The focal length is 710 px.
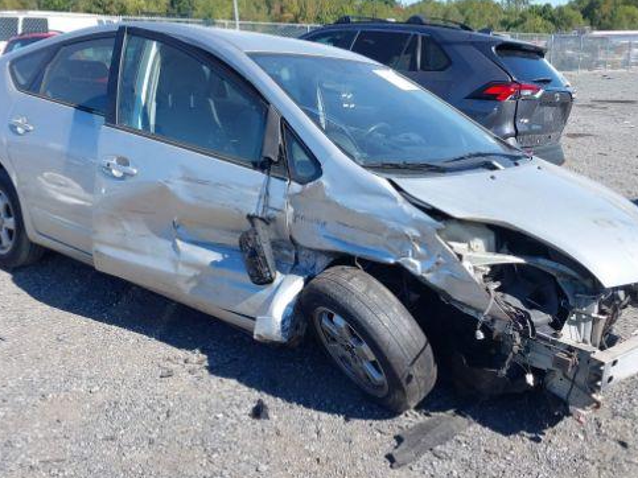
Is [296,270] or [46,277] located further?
[46,277]

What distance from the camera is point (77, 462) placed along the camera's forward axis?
9.77 ft

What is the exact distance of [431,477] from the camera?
295 cm

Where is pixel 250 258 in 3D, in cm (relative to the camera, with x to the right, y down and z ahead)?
(-33, 9, 343)

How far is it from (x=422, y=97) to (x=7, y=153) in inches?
109

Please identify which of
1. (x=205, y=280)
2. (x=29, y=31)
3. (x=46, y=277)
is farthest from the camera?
(x=29, y=31)

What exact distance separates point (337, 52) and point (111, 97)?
4.81 ft

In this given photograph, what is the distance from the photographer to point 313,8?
255 ft

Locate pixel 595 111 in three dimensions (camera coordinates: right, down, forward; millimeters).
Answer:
(6495, -2999, 16425)

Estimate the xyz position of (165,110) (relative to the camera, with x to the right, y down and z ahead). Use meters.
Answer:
(-0.86, -0.72, 3.94)

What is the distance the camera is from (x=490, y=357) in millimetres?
3235

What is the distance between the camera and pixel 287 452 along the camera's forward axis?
3.09 metres

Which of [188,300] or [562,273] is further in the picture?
[188,300]

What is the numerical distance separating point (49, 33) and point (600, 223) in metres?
15.7

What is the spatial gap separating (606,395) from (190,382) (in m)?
2.10

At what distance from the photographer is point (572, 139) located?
11.8m

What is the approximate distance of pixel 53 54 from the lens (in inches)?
187

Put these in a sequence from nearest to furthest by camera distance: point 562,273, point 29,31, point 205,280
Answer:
point 562,273, point 205,280, point 29,31

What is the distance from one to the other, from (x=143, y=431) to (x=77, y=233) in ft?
5.13

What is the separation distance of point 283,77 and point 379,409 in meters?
1.79

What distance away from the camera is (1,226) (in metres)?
4.98

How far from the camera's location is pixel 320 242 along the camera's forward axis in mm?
3346

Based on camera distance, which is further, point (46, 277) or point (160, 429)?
point (46, 277)
